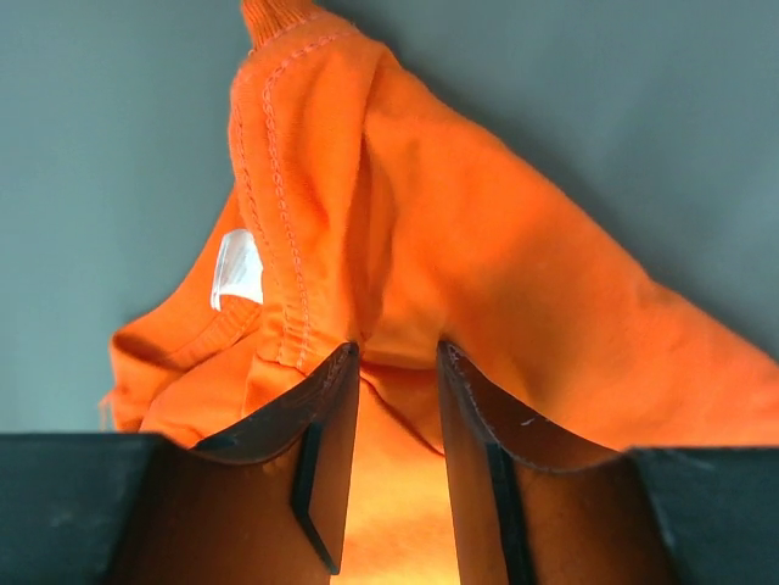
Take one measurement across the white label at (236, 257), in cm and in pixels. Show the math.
Real size ≈ 2.3 cm
Edges: (236, 229), (236, 296)
Size in pixels = 296 − 229 = 67 px
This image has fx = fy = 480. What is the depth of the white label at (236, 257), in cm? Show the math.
Distance = focal length × real size / size in pixels = 480 × 2.3 / 67 = 16.5 cm
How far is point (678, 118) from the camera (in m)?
0.106
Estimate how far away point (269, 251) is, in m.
0.144
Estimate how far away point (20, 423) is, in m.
0.265
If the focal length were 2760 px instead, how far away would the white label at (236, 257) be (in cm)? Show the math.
Distance = focal length × real size / size in pixels = 2760 × 2.3 / 67 = 94.7 cm
